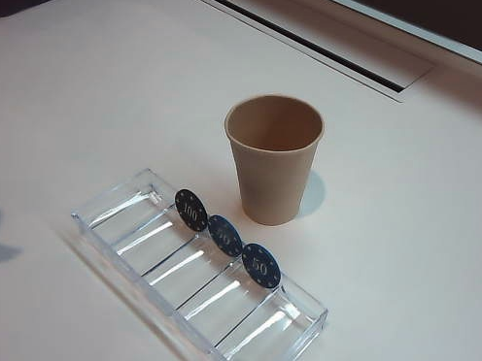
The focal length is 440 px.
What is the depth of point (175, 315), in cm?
32.4
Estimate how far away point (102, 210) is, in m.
0.39
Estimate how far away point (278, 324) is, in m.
0.32
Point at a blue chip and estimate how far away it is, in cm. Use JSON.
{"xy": [260, 266], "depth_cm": 33.1}
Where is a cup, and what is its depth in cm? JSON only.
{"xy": [274, 131], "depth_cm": 37.3}
